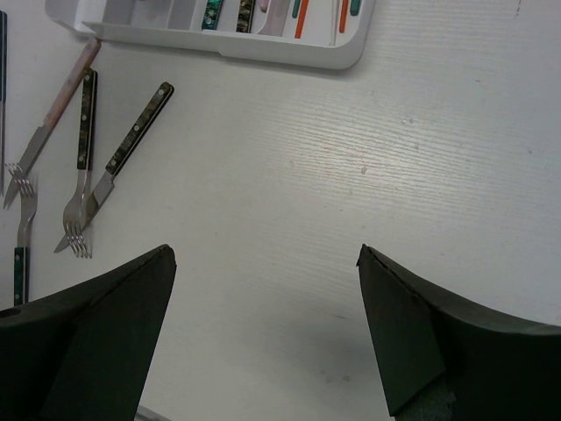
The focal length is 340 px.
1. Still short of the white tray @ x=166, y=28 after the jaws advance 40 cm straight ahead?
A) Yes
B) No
B
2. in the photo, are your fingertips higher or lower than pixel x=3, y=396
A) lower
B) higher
B
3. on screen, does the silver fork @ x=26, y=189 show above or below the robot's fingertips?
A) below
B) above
B
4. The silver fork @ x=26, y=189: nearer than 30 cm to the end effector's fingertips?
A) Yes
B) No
B
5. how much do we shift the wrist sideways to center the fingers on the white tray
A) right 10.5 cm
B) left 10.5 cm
B
